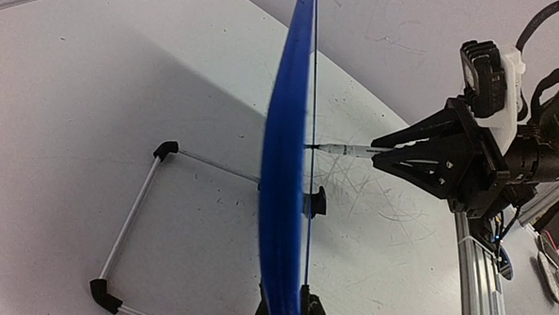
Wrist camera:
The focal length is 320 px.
Which way is the marker near (364, 151) from the gripper, left or right?
Answer:
Right
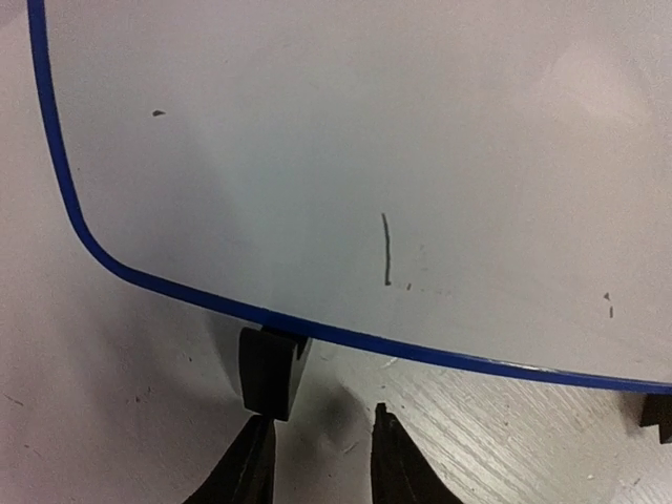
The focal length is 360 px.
Which way is the whiteboard near (427, 181) from the gripper, left or right?
Answer:
Right
